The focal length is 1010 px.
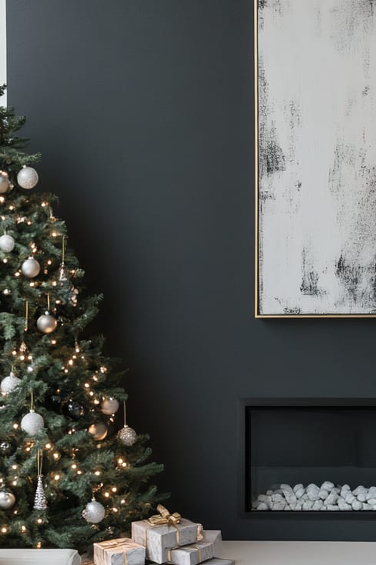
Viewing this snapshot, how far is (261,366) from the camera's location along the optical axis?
466 centimetres

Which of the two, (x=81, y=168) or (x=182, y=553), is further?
(x=81, y=168)

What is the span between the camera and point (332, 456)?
4.74 meters

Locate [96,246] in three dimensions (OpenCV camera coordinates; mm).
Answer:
(-426, -164, 4684)

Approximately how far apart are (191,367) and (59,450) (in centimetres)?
94

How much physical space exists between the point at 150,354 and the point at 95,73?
1.32m

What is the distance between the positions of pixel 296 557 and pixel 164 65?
2.27 metres

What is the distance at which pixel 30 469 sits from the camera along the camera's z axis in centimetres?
382

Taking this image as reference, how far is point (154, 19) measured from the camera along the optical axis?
15.4ft

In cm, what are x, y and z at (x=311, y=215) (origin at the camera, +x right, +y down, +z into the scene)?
(55, -30, 458)

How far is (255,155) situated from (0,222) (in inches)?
50.3

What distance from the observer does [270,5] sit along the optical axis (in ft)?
15.1

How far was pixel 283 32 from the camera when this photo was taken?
460 centimetres

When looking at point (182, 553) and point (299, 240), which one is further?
point (299, 240)

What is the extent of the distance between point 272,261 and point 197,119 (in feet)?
2.41

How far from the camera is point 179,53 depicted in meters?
4.68

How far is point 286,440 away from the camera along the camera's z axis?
187 inches

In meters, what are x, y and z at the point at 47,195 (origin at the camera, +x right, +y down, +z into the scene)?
(-0.59, -0.36, 4.23)

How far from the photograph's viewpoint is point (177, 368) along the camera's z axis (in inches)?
184

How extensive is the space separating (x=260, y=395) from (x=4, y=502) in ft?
4.67
